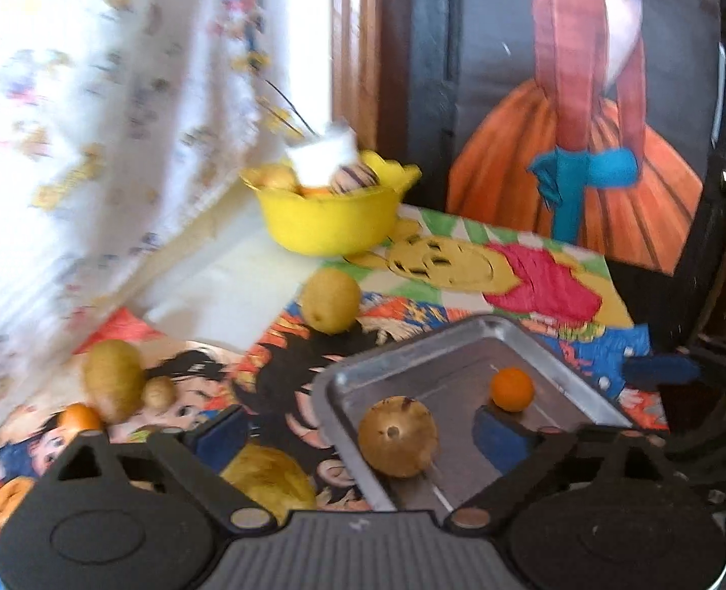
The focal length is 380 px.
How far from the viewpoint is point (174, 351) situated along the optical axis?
0.312m

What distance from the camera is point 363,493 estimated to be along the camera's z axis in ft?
0.643

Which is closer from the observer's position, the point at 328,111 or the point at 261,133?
the point at 261,133

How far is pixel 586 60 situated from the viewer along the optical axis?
53.2 centimetres

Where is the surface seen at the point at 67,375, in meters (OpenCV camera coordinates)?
(-0.270, 0.069, 0.258)

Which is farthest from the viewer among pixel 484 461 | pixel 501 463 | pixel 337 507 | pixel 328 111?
pixel 328 111

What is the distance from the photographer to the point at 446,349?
12.55 inches

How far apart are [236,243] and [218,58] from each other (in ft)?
0.812

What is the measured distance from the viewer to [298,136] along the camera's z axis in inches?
16.20

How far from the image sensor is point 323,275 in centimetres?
32.8

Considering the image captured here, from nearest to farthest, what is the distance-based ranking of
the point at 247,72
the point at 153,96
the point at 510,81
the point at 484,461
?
the point at 484,461 → the point at 153,96 → the point at 247,72 → the point at 510,81

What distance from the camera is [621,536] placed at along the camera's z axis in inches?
1.62

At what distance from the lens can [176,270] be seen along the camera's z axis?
400mm

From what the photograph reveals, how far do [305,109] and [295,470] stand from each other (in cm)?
54.8

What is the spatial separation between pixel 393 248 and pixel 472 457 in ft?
1.058

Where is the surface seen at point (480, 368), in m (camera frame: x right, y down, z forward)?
(0.098, 0.061, 0.298)

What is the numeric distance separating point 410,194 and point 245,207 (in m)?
0.416

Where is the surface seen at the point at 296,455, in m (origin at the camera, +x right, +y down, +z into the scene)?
(-0.044, 0.105, 0.229)

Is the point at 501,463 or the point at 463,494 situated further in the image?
the point at 463,494

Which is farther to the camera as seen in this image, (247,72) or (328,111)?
(328,111)

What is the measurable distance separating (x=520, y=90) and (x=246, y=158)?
1.759ft

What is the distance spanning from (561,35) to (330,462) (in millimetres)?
797

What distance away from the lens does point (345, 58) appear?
0.483 m
